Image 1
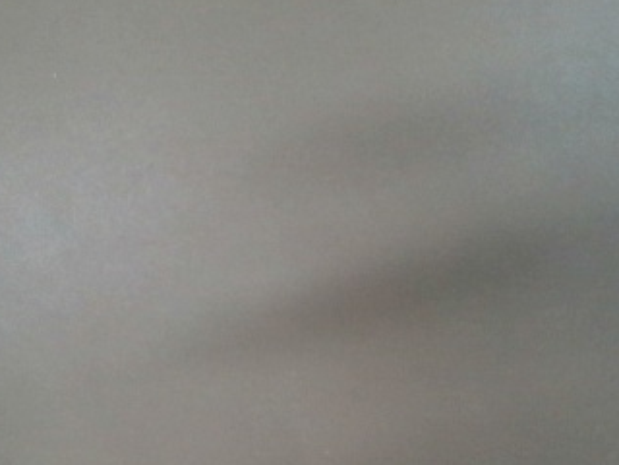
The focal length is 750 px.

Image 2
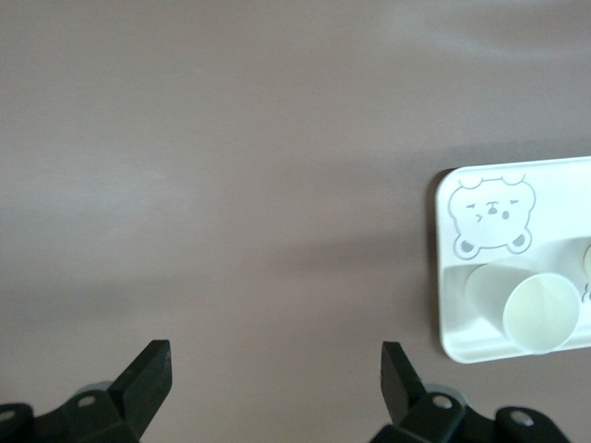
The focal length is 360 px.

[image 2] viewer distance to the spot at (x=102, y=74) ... 14 in
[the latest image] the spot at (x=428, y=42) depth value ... 15 in
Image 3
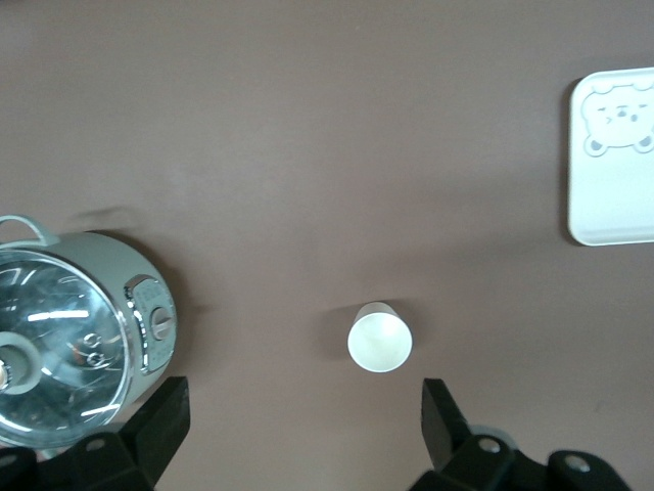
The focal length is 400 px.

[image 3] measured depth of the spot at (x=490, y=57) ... 20 in
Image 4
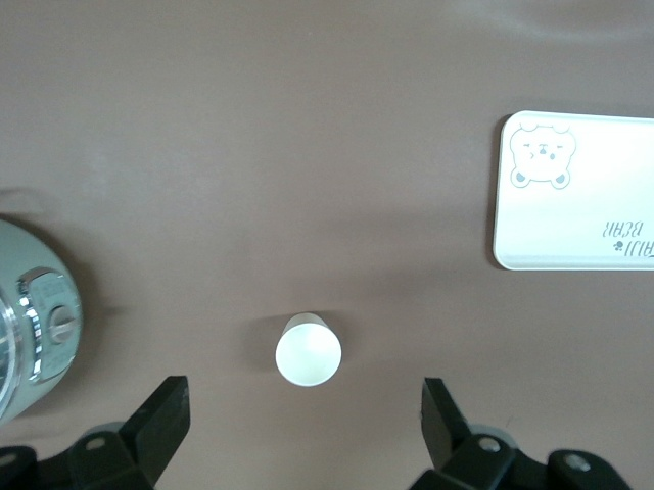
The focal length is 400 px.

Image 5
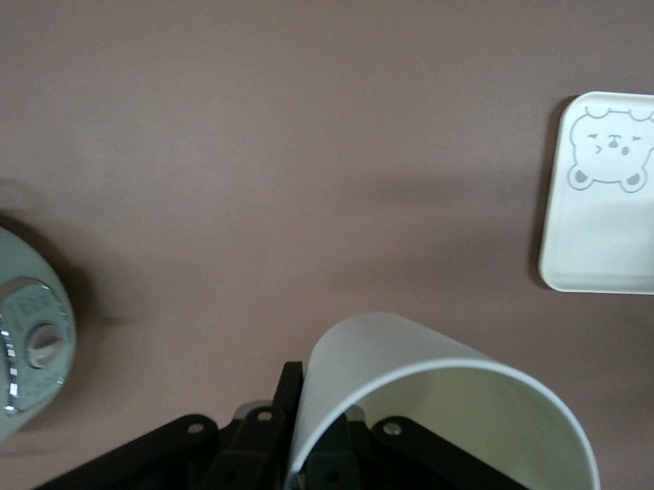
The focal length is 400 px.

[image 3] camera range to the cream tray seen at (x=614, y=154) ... 20 in
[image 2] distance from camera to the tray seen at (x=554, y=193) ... 16 in
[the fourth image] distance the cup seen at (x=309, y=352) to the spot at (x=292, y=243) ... 6 in
